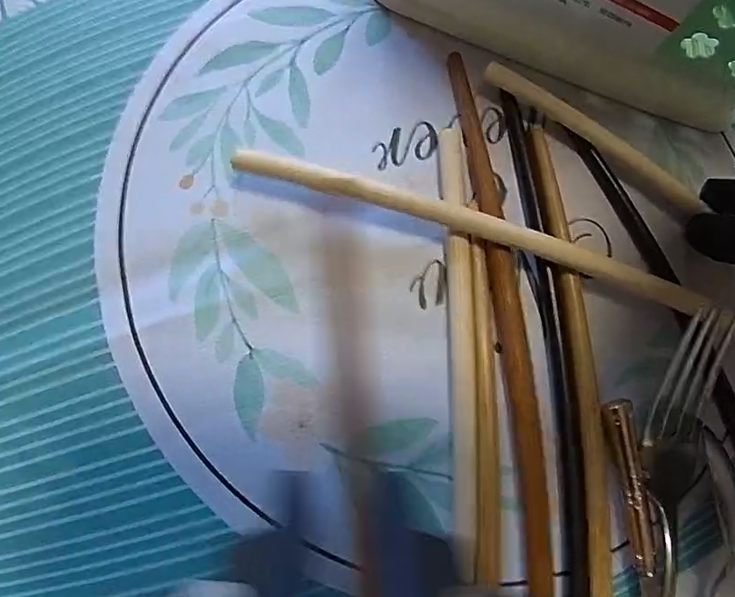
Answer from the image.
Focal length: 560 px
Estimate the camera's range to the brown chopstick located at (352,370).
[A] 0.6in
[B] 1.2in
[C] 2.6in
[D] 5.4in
D

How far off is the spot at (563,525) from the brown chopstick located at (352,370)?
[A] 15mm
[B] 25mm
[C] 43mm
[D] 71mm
D

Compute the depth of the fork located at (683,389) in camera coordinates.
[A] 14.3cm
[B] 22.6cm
A

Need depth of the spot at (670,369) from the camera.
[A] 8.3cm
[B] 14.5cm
B

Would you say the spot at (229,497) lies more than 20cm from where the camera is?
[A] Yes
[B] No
B

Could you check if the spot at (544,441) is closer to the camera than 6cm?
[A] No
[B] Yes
A

